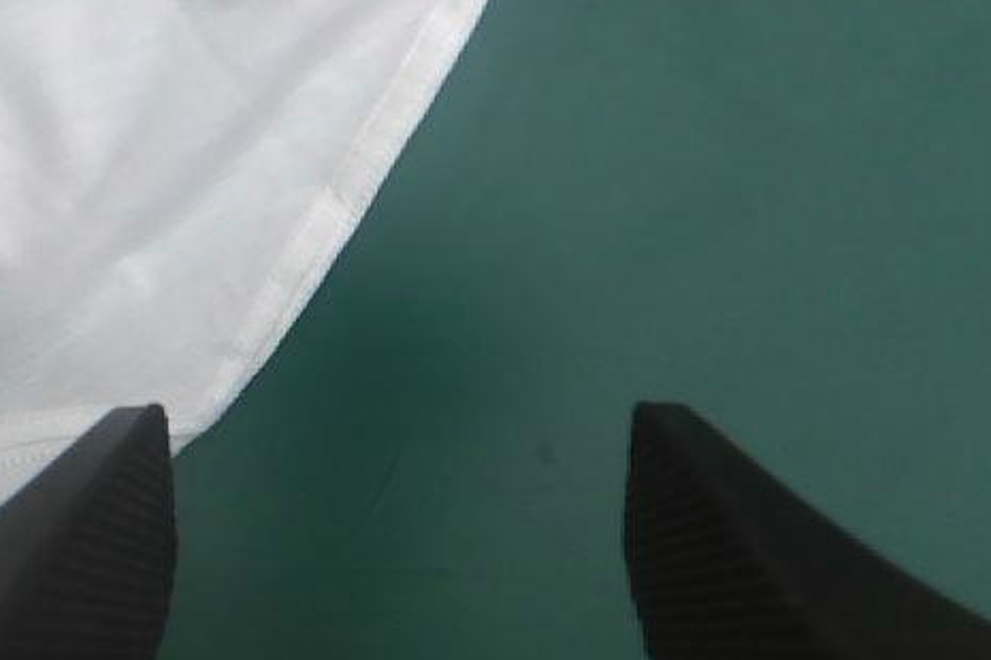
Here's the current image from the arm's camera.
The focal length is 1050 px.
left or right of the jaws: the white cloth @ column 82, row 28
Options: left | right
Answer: left
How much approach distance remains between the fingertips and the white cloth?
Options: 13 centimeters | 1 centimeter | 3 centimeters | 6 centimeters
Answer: 13 centimeters
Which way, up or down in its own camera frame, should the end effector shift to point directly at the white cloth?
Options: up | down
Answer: up
